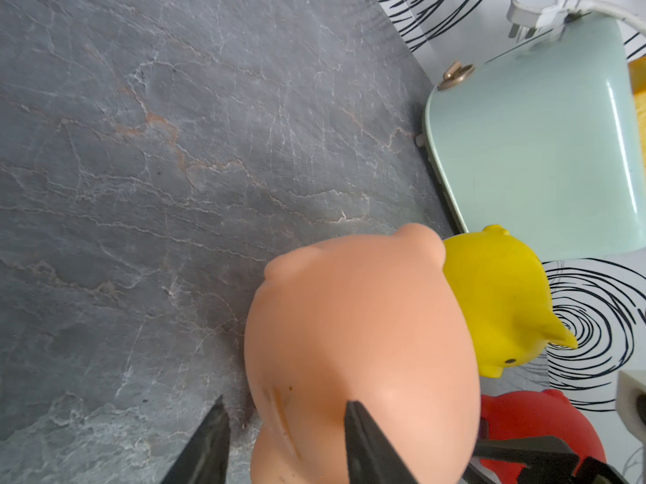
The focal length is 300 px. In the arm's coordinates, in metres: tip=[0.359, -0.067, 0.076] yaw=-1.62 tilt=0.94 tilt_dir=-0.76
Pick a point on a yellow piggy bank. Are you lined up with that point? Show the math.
Yellow piggy bank: at (495, 274)
Where the gripper would land if it went straight down: (191, 373)
Offset right in the image ≈ 0.211 m
Offset up in the image ≈ 0.053 m
Image right, in the arm's axes = (cos(yaw), sin(yaw)) = (cos(-1.62), sin(-1.62)) = (-0.049, -0.999)
Image up, in the arm's axes = (-sin(yaw), cos(yaw)) = (0.999, -0.049)
Move = offset right * image right + offset up * image up = 0.211 * (-0.049, -0.999) + 0.053 * (0.999, -0.049) = (0.043, -0.213) m
Target = tip + move = (0.359, -0.067) + (0.043, -0.213) = (0.402, -0.280) m
Distance to move = sqrt(0.043^2 + (-0.213)^2) = 0.217 m
Lined up (within 0.02 m)? 0.217 >= 0.02, so no
